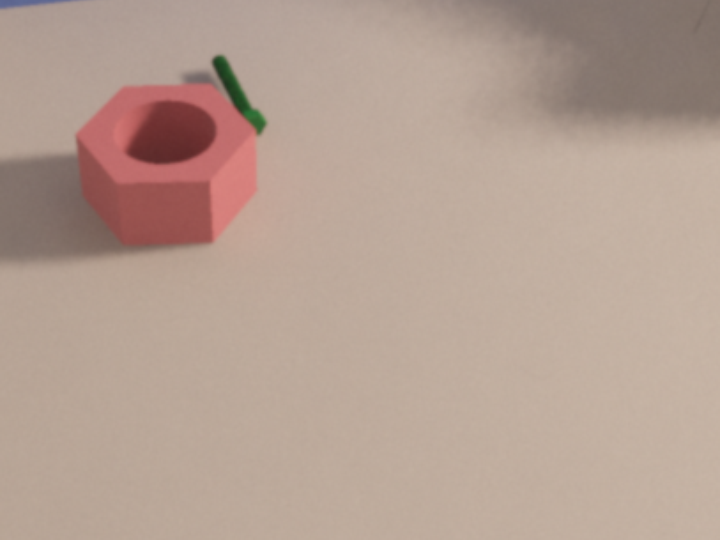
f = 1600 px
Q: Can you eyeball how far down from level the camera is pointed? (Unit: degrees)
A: ~43 degrees
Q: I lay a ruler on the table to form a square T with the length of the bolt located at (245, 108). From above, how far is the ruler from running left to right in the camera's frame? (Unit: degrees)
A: ~22 degrees
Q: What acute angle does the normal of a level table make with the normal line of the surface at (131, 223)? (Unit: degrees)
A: ~90 degrees
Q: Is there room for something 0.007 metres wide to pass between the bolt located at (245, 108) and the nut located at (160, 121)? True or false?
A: false
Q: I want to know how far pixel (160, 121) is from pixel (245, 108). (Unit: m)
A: ~0.018 metres
